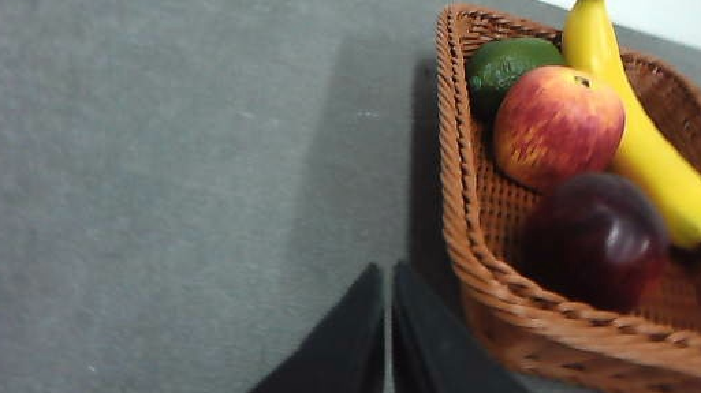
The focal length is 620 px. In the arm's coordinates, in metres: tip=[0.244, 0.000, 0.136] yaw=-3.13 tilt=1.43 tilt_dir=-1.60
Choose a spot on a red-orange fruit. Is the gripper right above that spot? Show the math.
Red-orange fruit: pixel (556, 127)
Going straight down, the gripper lands: below the image
Error right in the image ≈ 0.104 m
Error up in the image ≈ 0.198 m
Image right, in the arm's axes = (cos(yaw), sin(yaw)) = (cos(-3.13), sin(-3.13)) = (-1.000, -0.012)
Image up, in the arm's axes = (-sin(yaw), cos(yaw)) = (0.012, -1.000)
Move = error right × image right + error up × image up = 0.104 × (-1.000, -0.012) + 0.198 × (0.012, -1.000) = (-0.102, -0.199) m
New position = tip + move = (0.244, 0.000) + (-0.102, -0.199) = (0.142, -0.199) m
Distance to move = √((-0.102)² + (-0.199)²) = 0.224 m
Lined up (within 0.02 m)? 0.224 ≥ 0.02, so no
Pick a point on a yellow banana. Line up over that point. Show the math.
Yellow banana: pixel (638, 138)
Going straight down, the gripper lands: below the image
Error right in the image ≈ 0.171 m
Error up in the image ≈ 0.235 m
Image right, in the arm's axes = (cos(yaw), sin(yaw)) = (cos(-3.13), sin(-3.13)) = (-1.000, -0.012)
Image up, in the arm's axes = (-sin(yaw), cos(yaw)) = (0.012, -1.000)
Move = error right × image right + error up × image up = 0.171 × (-1.000, -0.012) + 0.235 × (0.012, -1.000) = (-0.168, -0.237) m
New position = tip + move = (0.244, 0.000) + (-0.168, -0.237) = (0.076, -0.237) m
Distance to move = √((-0.168)² + (-0.237)²) = 0.291 m
Lined up before moving (within 0.02 m)? 0.291 ≥ 0.02, so no
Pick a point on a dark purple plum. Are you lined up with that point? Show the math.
Dark purple plum: pixel (600, 238)
Going straight down, the gripper lands: below the image
Error right in the image ≈ 0.108 m
Error up in the image ≈ 0.117 m
Image right, in the arm's axes = (cos(yaw), sin(yaw)) = (cos(-3.13), sin(-3.13)) = (-1.000, -0.012)
Image up, in the arm's axes = (-sin(yaw), cos(yaw)) = (0.012, -1.000)
Move = error right × image right + error up × image up = 0.108 × (-1.000, -0.012) + 0.117 × (0.012, -1.000) = (-0.107, -0.118) m
New position = tip + move = (0.244, 0.000) + (-0.107, -0.118) = (0.137, -0.118) m
Distance to move = √((-0.107)² + (-0.118)²) = 0.159 m
Lined up (within 0.02 m)? 0.159 ≥ 0.02, so no
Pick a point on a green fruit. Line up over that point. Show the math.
Green fruit: pixel (509, 67)
Going straight down, the gripper lands: below the image
Error right in the image ≈ 0.089 m
Error up in the image ≈ 0.268 m
Image right, in the arm's axes = (cos(yaw), sin(yaw)) = (cos(-3.13), sin(-3.13)) = (-1.000, -0.012)
Image up, in the arm's axes = (-sin(yaw), cos(yaw)) = (0.012, -1.000)
Move = error right × image right + error up × image up = 0.089 × (-1.000, -0.012) + 0.268 × (0.012, -1.000) = (-0.086, -0.269) m
New position = tip + move = (0.244, 0.000) + (-0.086, -0.269) = (0.158, -0.269) m
Distance to move = √((-0.086)² + (-0.269)²) = 0.282 m
Lined up before moving (within 0.02 m)? 0.282 ≥ 0.02, so no
